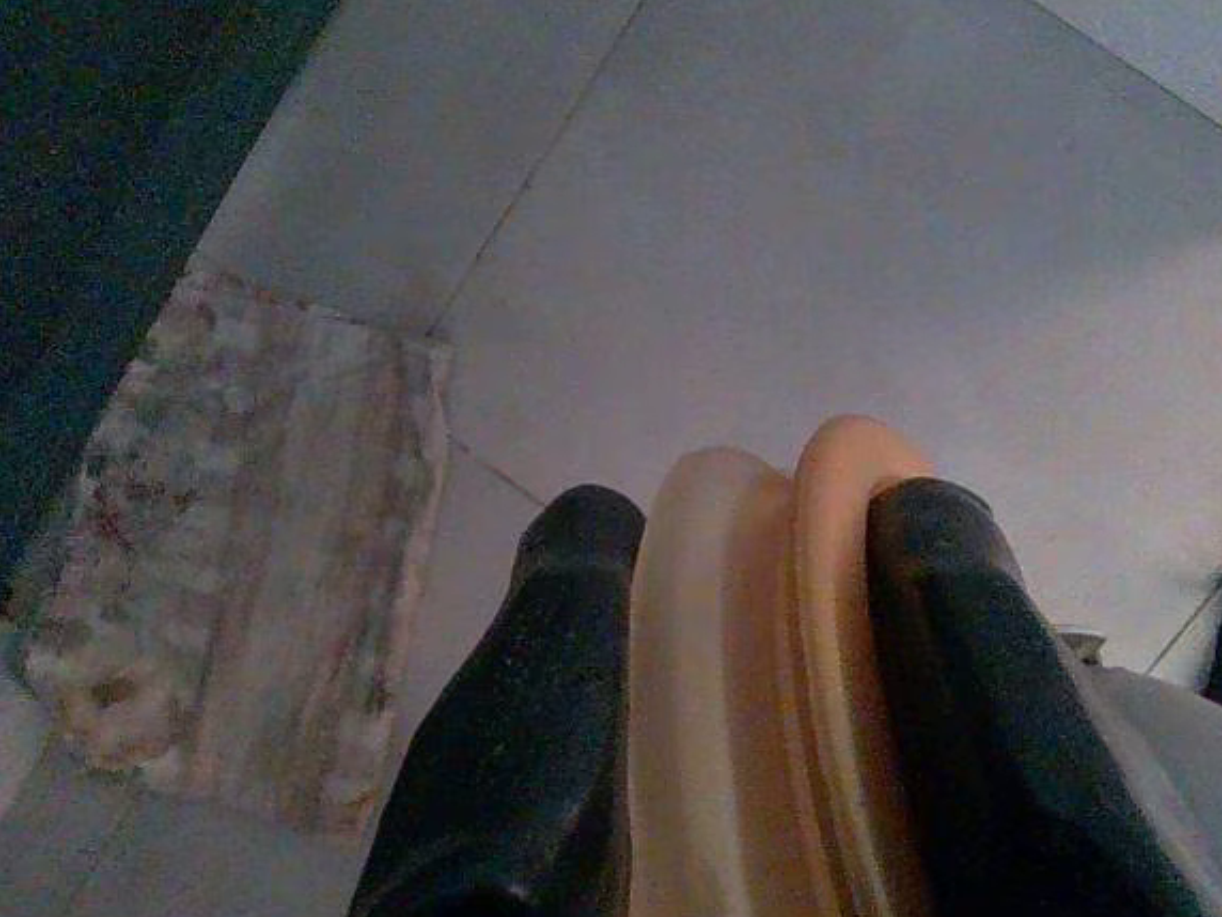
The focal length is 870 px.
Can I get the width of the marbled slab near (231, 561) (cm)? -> approximately 29.0 centimeters
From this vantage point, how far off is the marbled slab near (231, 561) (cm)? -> approximately 69.2 centimeters
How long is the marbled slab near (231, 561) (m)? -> approximately 0.412 meters
